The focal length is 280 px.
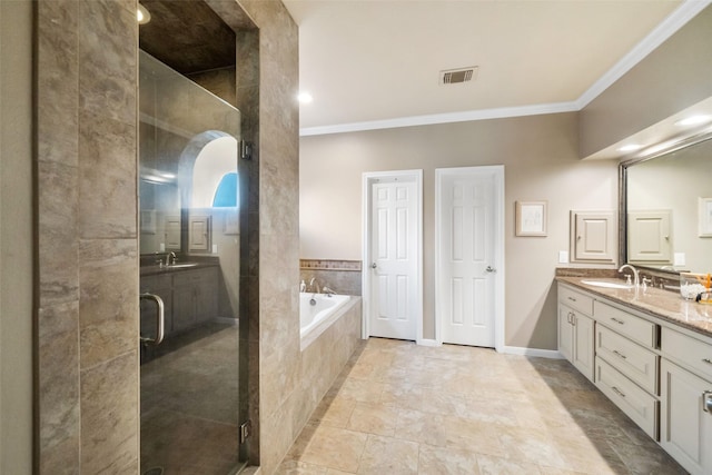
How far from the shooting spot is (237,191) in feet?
4.79

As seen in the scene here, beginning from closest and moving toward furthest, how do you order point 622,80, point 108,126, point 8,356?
point 8,356 → point 108,126 → point 622,80

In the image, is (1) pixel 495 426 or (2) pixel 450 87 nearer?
(1) pixel 495 426

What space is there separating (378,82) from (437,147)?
112 centimetres

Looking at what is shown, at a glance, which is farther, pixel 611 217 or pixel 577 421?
pixel 611 217

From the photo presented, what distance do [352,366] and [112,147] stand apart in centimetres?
269

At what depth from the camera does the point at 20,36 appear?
58cm

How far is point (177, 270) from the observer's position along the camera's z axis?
1.17 metres

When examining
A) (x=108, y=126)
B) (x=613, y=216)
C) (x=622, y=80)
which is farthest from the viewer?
(x=613, y=216)

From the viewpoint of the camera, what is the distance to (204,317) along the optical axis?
1304 millimetres

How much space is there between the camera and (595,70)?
241cm

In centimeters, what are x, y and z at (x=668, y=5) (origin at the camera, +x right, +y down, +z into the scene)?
(187, -139, 170)

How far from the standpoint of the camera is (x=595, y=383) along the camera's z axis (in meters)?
2.34

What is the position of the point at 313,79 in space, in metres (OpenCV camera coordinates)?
(-0.39, -1.44, 2.57)

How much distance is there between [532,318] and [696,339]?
1.72 metres

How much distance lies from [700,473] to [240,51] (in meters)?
3.18

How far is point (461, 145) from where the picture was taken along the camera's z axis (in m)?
3.31

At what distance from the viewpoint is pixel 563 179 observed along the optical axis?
3.06 m

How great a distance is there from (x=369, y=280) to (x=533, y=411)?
209 cm

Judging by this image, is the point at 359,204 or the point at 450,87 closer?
the point at 450,87

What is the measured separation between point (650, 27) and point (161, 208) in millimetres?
3094

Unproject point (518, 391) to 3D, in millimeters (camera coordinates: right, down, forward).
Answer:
(1395, 1314, 2420)

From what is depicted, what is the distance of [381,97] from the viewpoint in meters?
2.91
